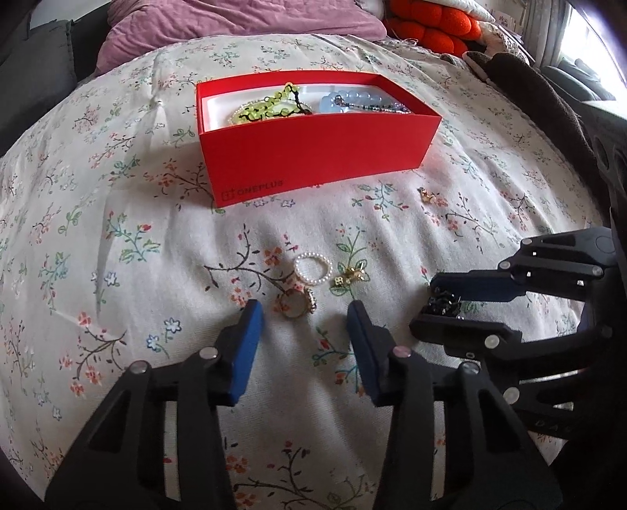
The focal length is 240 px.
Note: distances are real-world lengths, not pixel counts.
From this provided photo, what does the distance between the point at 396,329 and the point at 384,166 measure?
12.4 cm

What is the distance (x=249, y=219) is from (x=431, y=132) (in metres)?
0.16

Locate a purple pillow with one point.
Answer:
(234, 28)

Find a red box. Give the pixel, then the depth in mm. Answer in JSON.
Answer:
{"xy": [313, 156], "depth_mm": 145}

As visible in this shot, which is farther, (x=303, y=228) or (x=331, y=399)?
(x=303, y=228)

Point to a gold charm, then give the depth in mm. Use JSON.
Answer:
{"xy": [348, 276], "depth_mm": 132}

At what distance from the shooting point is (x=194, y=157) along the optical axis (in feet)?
0.57

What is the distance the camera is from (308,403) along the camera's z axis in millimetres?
92

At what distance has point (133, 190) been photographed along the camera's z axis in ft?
0.48

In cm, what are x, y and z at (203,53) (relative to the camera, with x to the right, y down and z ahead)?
(-15.6, -30.1, 26.2)

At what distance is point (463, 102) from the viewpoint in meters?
0.32

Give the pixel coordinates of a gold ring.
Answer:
[296, 304]

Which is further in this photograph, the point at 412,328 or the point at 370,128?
the point at 370,128

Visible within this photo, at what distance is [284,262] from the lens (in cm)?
13.1

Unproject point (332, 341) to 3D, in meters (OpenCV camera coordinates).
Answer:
(0.015, 0.046, 0.111)

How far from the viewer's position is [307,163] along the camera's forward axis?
0.15 m

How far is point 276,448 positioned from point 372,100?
0.25m

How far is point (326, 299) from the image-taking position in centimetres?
12.3

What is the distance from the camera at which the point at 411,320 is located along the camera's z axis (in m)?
0.12

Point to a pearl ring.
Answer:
[313,269]

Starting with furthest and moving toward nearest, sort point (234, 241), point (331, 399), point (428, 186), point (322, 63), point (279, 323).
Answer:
point (322, 63), point (428, 186), point (234, 241), point (279, 323), point (331, 399)

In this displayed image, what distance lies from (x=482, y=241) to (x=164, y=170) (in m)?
0.25
